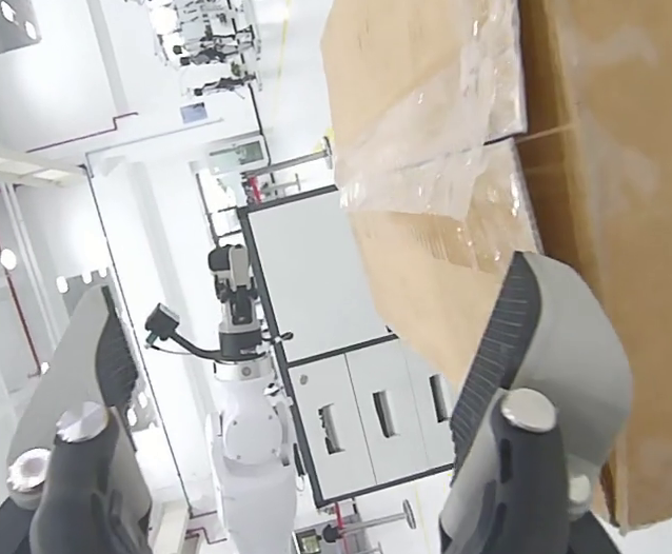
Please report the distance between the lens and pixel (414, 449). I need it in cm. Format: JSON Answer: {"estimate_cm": 116.6}
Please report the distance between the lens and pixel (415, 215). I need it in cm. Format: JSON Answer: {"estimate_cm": 26.3}
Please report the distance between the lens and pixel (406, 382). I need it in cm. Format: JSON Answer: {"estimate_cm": 114.1}
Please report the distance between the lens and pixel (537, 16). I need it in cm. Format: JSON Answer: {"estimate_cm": 12.9}
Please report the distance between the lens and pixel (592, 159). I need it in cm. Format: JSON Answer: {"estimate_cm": 13.3}
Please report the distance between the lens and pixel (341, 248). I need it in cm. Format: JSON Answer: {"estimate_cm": 109.0}
